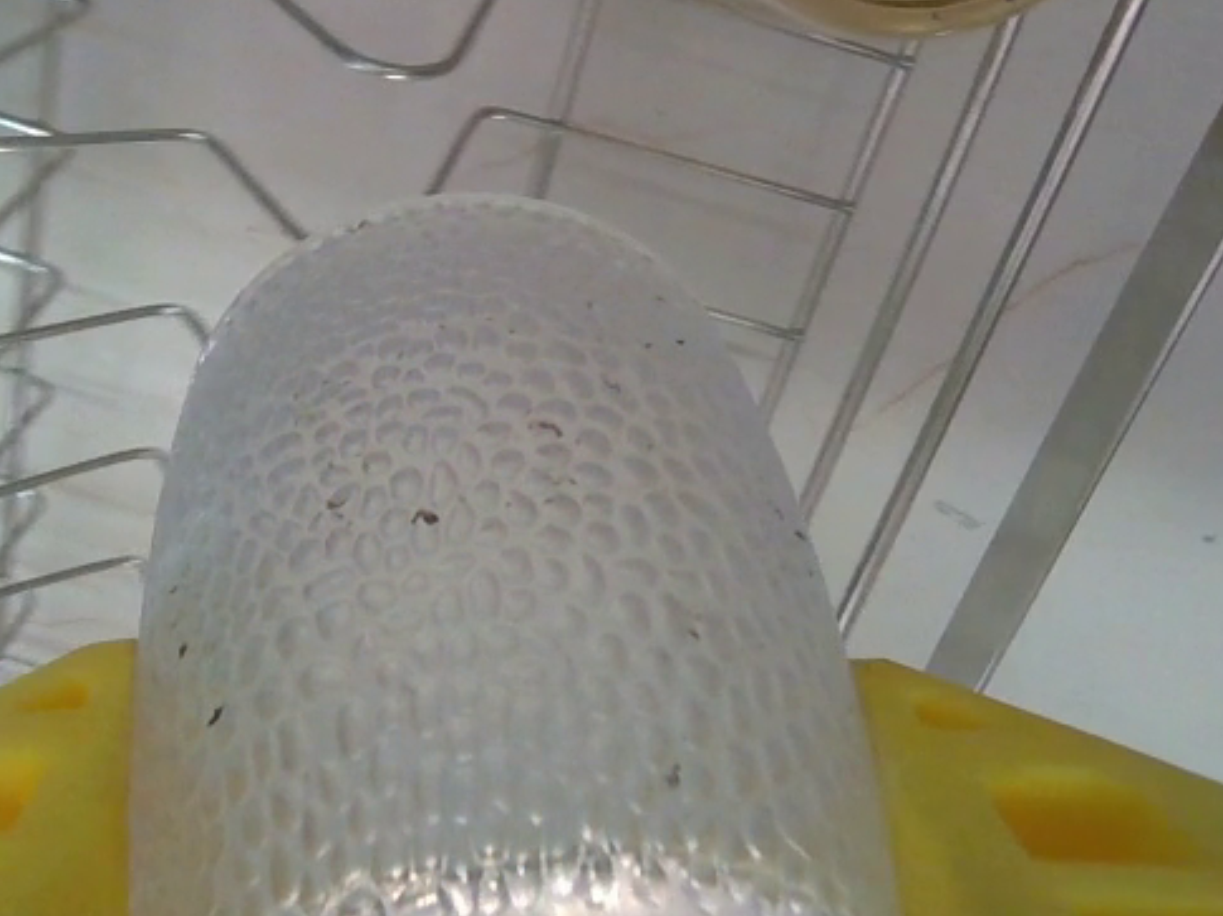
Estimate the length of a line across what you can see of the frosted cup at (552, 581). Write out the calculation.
Real size ≈ 5.4 cm
Edges: (147, 581), (820, 581)
Size in pixels = 820 - 147 = 673 px
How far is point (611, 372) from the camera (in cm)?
8.1
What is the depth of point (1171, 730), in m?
0.26
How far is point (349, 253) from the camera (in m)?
0.09
